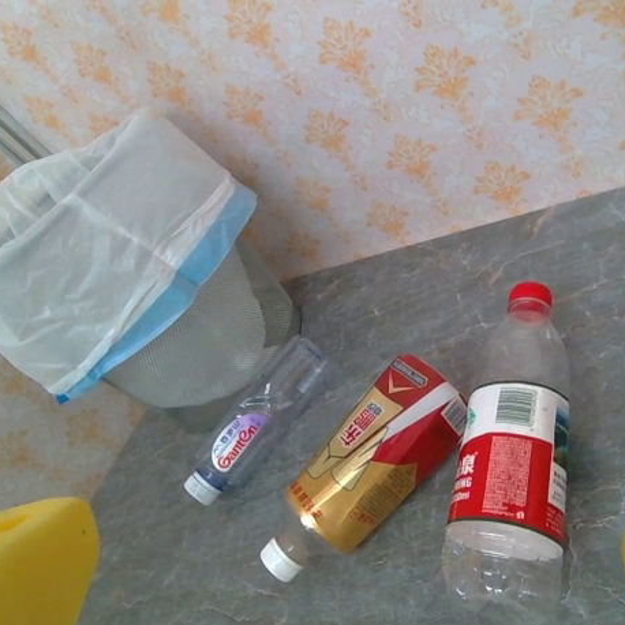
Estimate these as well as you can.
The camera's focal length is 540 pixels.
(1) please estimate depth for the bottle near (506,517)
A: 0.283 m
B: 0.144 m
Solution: A
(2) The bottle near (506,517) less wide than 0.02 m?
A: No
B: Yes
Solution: A
